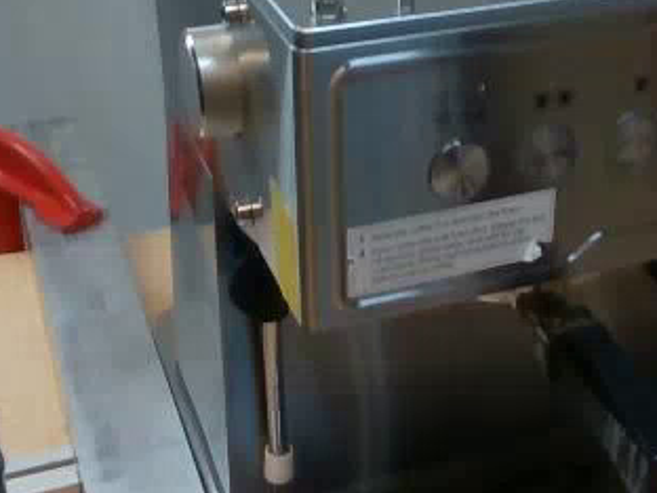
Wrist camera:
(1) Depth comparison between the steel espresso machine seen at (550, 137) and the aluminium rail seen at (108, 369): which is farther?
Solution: the aluminium rail
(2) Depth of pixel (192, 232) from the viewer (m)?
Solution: about 0.563 metres
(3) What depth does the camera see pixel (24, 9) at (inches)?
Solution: about 40.6 inches
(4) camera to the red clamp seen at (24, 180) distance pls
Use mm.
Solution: about 838 millimetres
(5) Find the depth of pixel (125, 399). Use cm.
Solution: about 65.5 centimetres
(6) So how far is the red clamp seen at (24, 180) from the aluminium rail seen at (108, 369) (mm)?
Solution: about 211 millimetres
